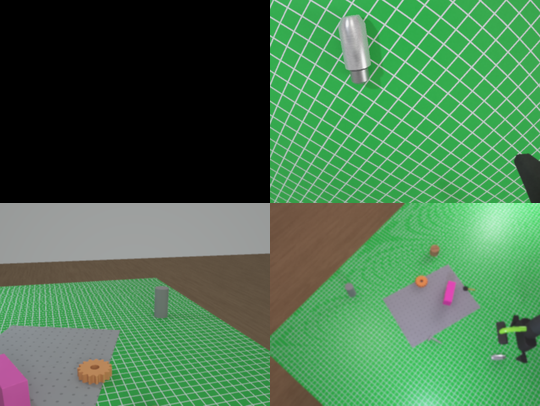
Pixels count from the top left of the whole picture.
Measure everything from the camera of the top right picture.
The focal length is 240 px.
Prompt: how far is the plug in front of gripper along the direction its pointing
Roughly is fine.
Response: 11 centimetres.

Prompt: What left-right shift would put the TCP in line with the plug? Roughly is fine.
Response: 2 centimetres left.

